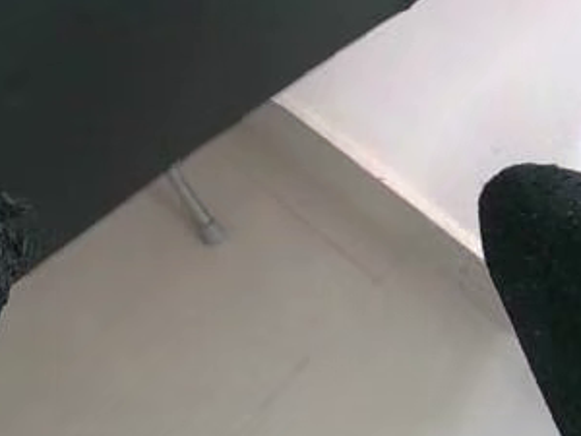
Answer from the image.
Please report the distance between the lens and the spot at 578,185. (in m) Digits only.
0.089
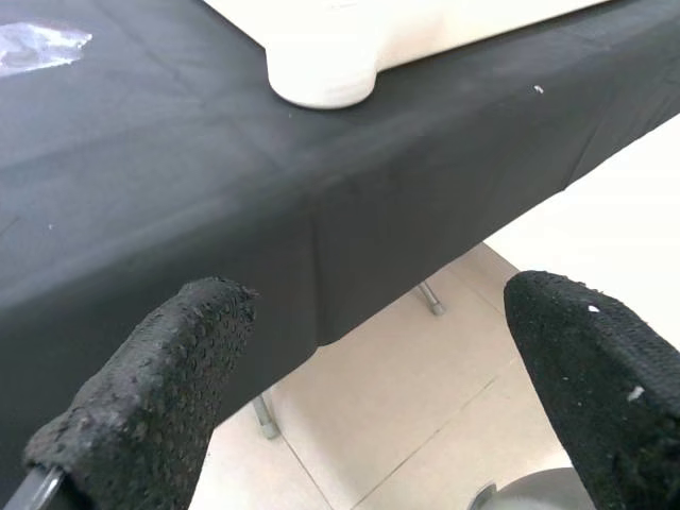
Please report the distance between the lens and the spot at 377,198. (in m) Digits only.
0.232
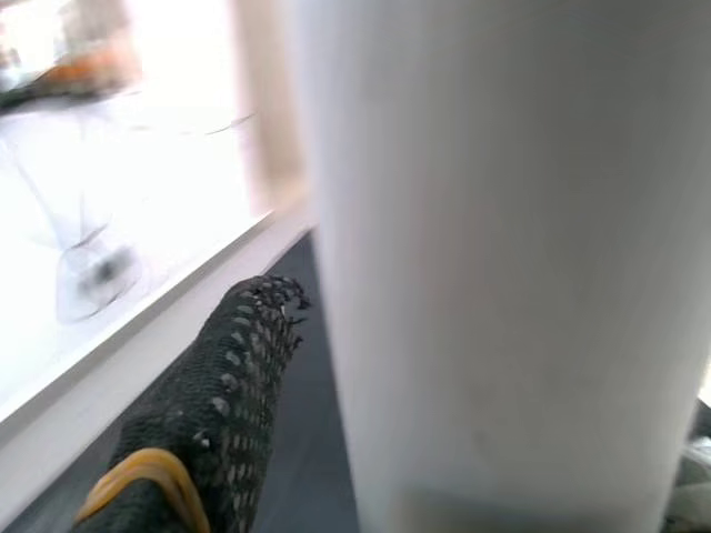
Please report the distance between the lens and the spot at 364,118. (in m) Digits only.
0.062
